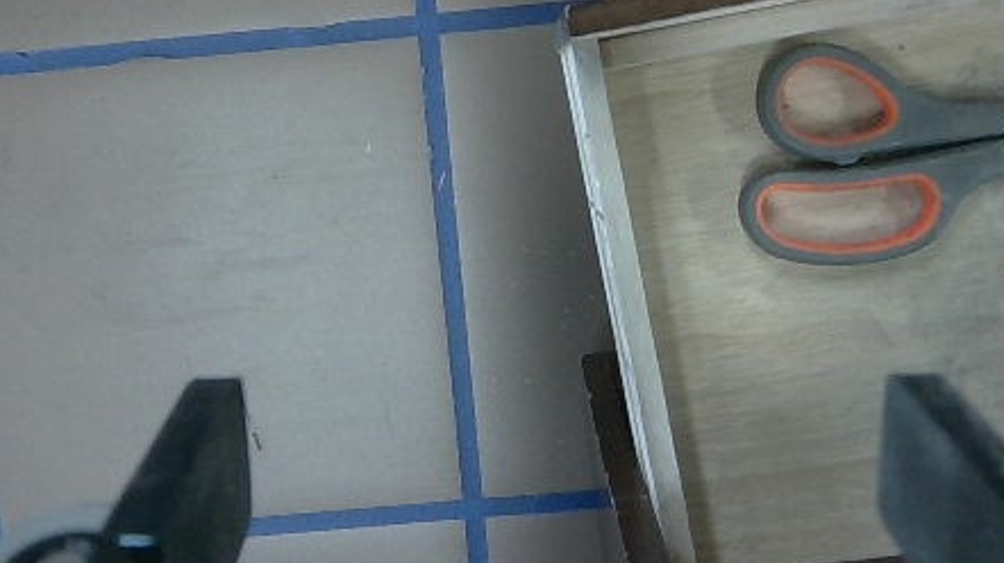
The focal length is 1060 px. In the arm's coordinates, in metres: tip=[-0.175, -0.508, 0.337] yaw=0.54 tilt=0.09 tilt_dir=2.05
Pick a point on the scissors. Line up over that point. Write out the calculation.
Scissors: at (907, 153)
Spot straight below the gripper: (526, 125)
Gap right in the picture ≈ 0.131 m
Gap up in the picture ≈ 0.003 m
Picture right, in the arm's axes = (cos(yaw), sin(yaw)) = (cos(0.54), sin(0.54)) = (0.858, 0.514)
Picture up, in the arm's axes = (-sin(yaw), cos(yaw)) = (-0.514, 0.858)
Move = gap right × picture right + gap up × picture up = 0.131 × (0.858, 0.514) + 0.003 × (-0.514, 0.858) = (0.111, 0.070) m
Goal = tip + move = (-0.175, -0.508) + (0.111, 0.070) = (-0.064, -0.438) m
Length of the move = √(0.111² + 0.070²) = 0.131 m
Lined up before the move (within 0.02 m)? 0.131 ≥ 0.02, so no
